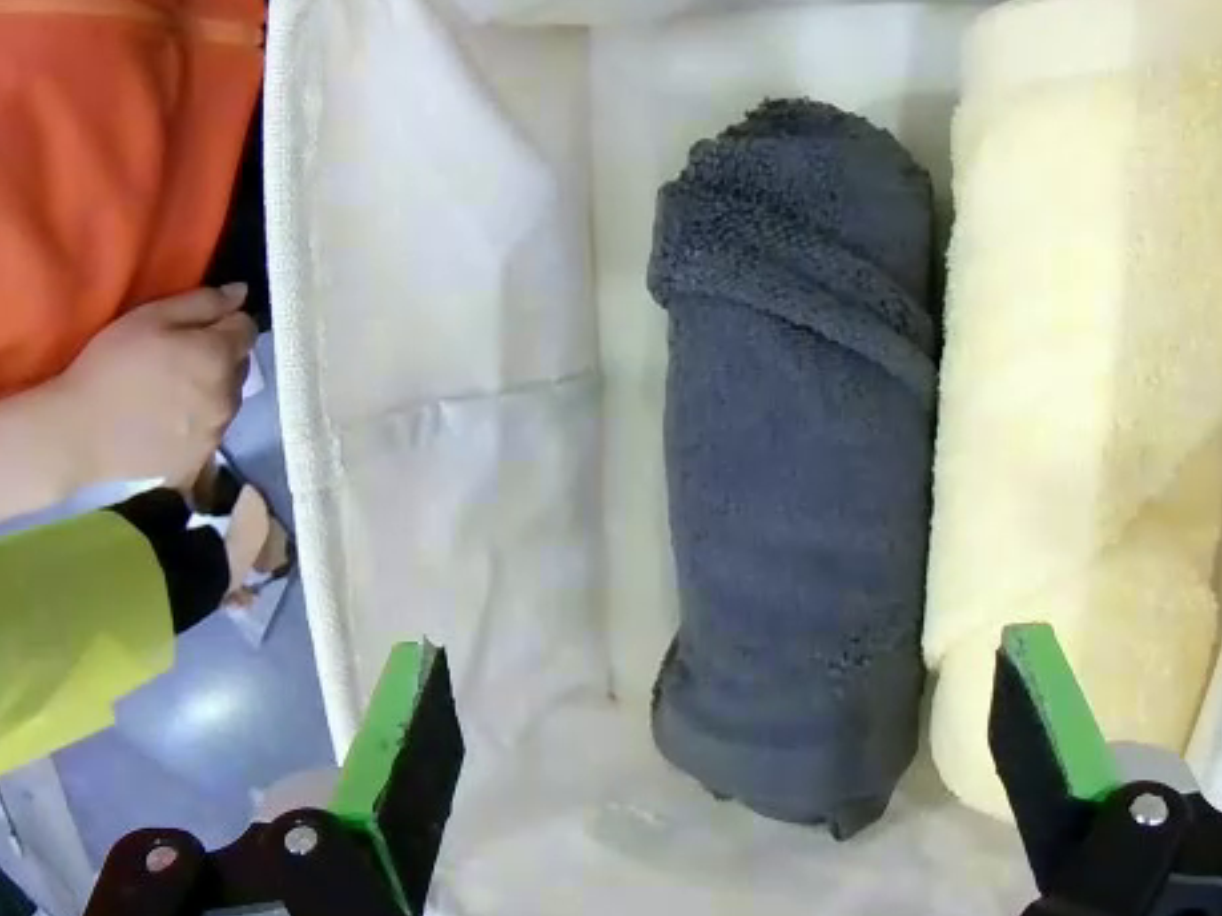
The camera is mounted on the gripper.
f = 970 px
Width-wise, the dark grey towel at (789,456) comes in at 7.2 centimeters.
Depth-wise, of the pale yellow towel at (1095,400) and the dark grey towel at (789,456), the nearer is the pale yellow towel.
